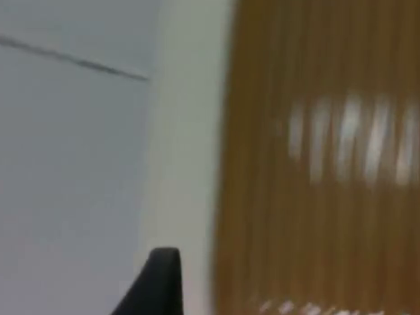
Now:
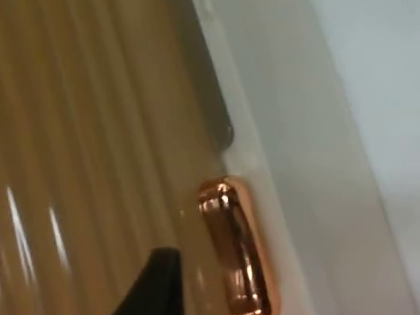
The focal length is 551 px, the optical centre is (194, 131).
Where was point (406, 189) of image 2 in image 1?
out of view
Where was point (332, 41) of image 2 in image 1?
out of view
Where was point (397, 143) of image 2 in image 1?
out of view
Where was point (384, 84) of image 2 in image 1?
out of view
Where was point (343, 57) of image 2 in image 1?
out of view
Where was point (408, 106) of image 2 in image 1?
out of view
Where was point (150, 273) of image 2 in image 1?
on the gripper
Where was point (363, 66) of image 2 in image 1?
out of view
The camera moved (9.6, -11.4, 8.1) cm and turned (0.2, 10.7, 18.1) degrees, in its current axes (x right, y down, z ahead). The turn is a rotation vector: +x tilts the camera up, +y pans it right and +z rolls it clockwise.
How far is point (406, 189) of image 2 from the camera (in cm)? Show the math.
Same point in image 1: out of view, so can't triangulate
Estimated depth ≈ 26.3 cm
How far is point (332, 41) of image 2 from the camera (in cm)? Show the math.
Same point in image 1: out of view, so can't triangulate
Estimated depth ≈ 28.4 cm
